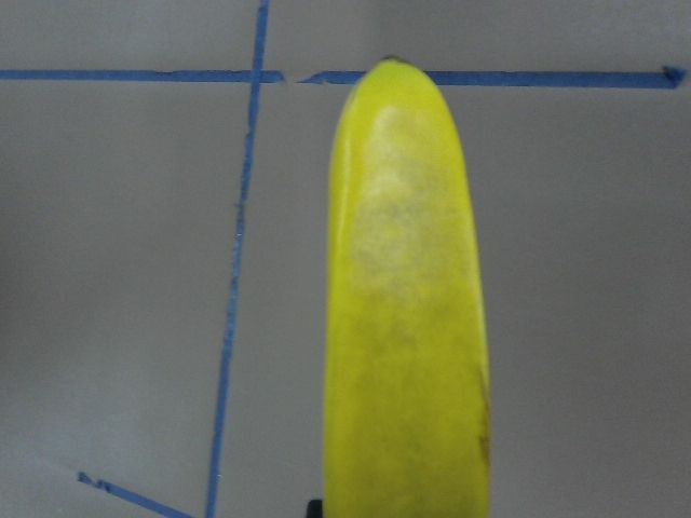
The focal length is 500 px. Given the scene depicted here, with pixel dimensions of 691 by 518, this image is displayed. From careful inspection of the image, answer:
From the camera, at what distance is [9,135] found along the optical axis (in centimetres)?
53.5

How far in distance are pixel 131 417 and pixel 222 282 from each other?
16.8 centimetres

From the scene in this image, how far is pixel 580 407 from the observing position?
0.332 m

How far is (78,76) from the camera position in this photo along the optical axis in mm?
496

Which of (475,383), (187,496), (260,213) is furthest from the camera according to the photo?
(187,496)

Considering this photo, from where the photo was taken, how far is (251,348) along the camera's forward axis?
426 mm

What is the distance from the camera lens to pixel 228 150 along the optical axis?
43.2 cm

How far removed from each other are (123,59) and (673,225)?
477 mm

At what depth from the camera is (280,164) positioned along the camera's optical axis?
413 millimetres

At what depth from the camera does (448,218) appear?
0.452ft

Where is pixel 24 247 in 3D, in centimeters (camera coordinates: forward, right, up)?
(52.8, -34.2, 1.0)

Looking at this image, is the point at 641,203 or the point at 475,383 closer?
the point at 475,383

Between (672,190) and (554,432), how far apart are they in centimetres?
17.5

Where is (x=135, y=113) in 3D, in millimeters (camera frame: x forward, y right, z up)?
(469, -199, 135)

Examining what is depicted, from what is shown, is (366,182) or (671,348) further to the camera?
(671,348)

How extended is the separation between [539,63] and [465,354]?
0.916ft

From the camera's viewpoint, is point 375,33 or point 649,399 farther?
point 375,33

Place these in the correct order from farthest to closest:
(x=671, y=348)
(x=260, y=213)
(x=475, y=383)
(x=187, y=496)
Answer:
(x=187, y=496), (x=260, y=213), (x=671, y=348), (x=475, y=383)

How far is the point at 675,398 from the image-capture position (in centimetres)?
31.2

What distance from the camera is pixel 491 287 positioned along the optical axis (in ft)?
1.157

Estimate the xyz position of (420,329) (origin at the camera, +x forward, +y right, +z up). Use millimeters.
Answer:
(129, 19, -19)

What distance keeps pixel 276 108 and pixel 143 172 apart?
5.89 inches

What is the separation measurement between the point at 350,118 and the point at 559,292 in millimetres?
247
